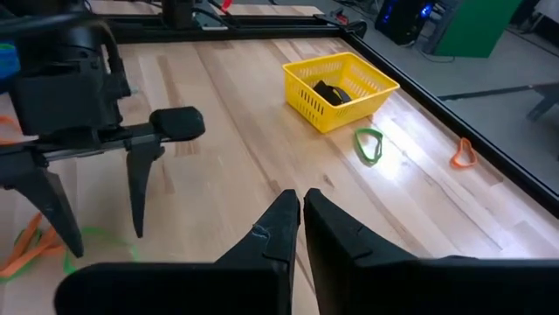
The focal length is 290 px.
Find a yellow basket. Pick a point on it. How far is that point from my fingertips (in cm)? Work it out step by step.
Where the fingertips would meet: pixel (306, 204), depth ≈ 10.9 cm
Yellow basket: pixel (341, 69), depth ≈ 49.0 cm
Forward = object depth − fingertip depth = 49.0 − 10.9 = 38.1 cm
Right of the fingertips ≈ 9.6 cm
Down from the fingertips ≈ -16.7 cm
Straight-line distance = √(forward² + right² + down²) = √(38.1² + 9.6² + (-16.7)²) = 42.7 cm
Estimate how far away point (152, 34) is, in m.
0.49
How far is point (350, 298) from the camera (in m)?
0.06
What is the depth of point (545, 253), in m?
0.33
